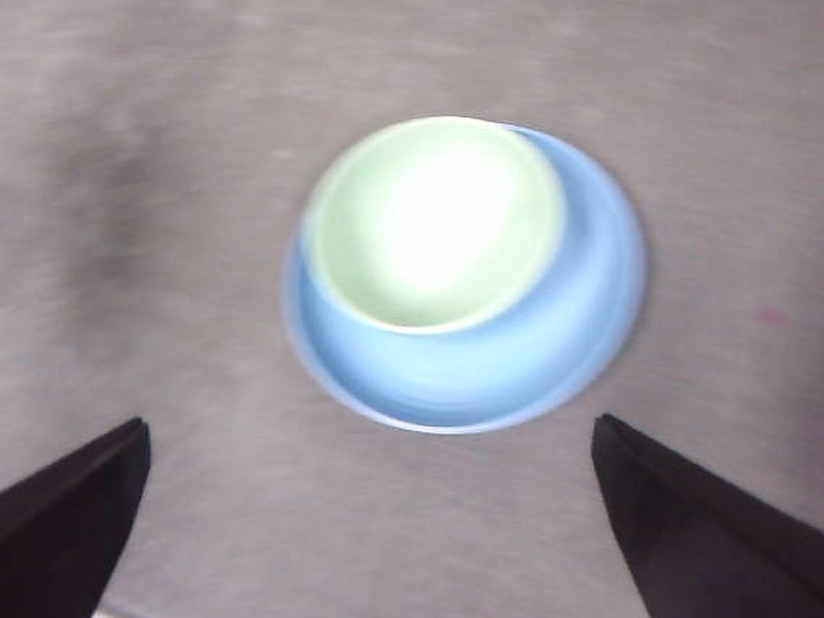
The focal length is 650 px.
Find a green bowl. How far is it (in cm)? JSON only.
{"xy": [435, 221], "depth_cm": 42.2}
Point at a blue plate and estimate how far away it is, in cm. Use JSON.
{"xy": [491, 376], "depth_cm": 36.9}
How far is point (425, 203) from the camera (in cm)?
42.8
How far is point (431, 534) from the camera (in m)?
0.34
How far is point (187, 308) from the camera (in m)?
0.44
